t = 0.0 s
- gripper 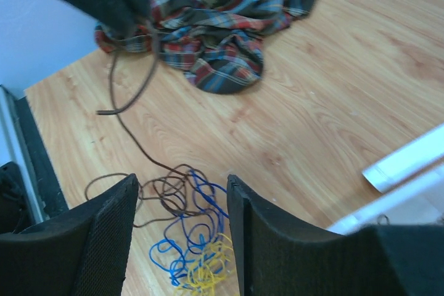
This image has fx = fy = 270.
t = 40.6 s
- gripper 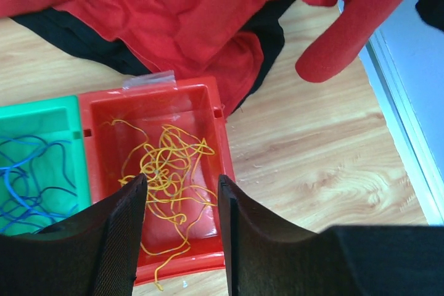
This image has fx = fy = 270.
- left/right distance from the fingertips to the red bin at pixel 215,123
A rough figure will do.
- Maybe 24 millimeters to the right.
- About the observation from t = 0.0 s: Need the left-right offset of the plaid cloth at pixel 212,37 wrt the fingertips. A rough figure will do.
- Should be 36 millimeters to the right.
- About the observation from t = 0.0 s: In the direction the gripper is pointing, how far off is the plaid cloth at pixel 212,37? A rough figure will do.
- That'd be 337 millimeters.
